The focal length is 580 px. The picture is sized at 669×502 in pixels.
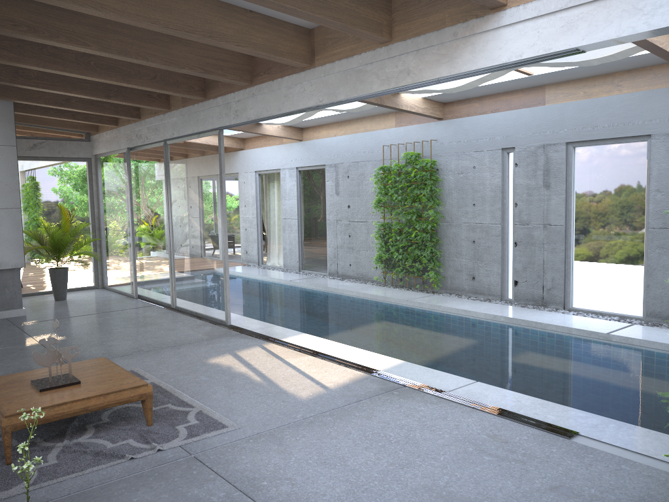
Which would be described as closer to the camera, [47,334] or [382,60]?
[382,60]

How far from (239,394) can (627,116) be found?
6219mm

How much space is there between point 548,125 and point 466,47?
4.63 metres

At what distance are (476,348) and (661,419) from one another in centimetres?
244

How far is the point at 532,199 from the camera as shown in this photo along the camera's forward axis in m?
8.94

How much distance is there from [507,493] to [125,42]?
5414 mm

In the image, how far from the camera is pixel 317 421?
461 centimetres

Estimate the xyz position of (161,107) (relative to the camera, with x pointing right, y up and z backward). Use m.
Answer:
(-2.58, 2.14, -8.65)

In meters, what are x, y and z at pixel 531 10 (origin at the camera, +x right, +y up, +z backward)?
(1.39, 1.69, -4.08)

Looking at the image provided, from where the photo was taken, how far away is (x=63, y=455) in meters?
4.07

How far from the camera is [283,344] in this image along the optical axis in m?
7.00

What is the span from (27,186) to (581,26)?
34.3 ft

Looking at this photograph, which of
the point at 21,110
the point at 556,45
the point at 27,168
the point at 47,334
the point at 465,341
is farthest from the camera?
the point at 27,168

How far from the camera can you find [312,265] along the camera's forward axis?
1354cm

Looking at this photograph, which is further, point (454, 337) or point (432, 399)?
point (454, 337)

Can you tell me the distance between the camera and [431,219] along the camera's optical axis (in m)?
10.2

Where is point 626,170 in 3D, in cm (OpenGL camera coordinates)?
(397, 110, -789)

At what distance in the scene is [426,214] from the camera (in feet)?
34.4

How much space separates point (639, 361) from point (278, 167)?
976 centimetres

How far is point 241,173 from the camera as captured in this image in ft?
51.1

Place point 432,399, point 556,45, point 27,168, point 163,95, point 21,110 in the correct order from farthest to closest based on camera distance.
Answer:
point 27,168
point 21,110
point 163,95
point 432,399
point 556,45

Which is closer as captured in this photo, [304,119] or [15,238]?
[15,238]

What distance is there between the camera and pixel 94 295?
11.2m
